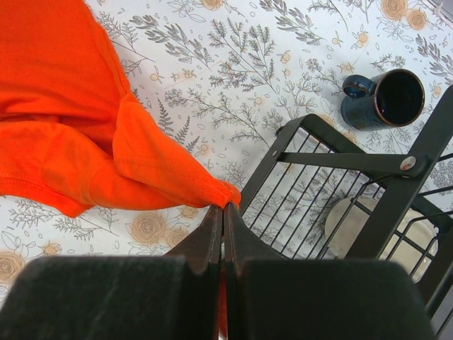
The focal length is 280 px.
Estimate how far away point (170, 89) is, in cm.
34.6
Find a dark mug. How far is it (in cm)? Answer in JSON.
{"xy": [387, 100], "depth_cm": 35.3}
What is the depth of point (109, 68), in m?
0.321
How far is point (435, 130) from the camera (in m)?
0.131
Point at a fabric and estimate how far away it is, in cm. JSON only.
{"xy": [82, 146], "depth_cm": 27.5}
